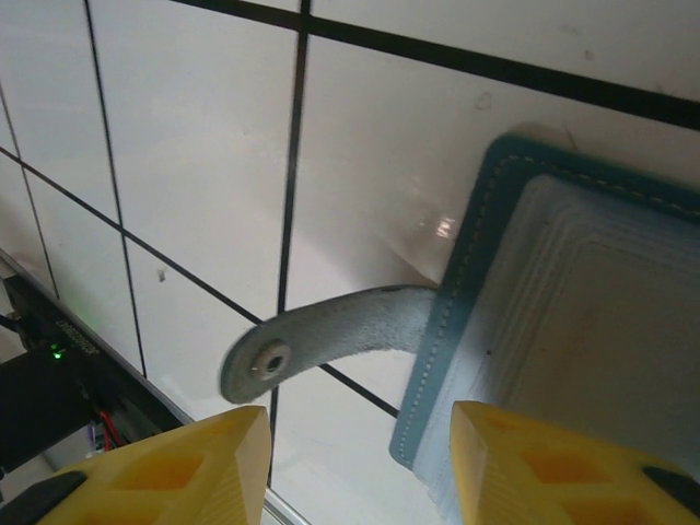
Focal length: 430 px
**The tiled table at column 197, row 164 — depth, in inches? A rough figure will do. Tell me briefly.**
It's roughly 6 in from the lens.

**For the point at column 338, row 96 and the point at column 590, row 298, whose distance to the camera is larger? Tell me briefly.**
The point at column 338, row 96 is the farther one.

**Guess how far the point at column 294, row 76 is from the lens. (Unit: inches) A rough figure will do. Tell me briefly.**
Roughly 4 in from the viewpoint.

**What's the camera depth reading for the point at column 557, row 291, in inches? A rough figure will do. Tell me briefly.**
It's about 3 in away.

**What depth would a depth sensor at the camera report for the point at column 306, row 158, in inches? A rough figure will do. Tell me briefly.**
It's 5 in away.

**please estimate depth for the point at column 138, row 39
(Unit: inches) A rough figure will do. Tell me briefly.**
Roughly 6 in from the viewpoint.

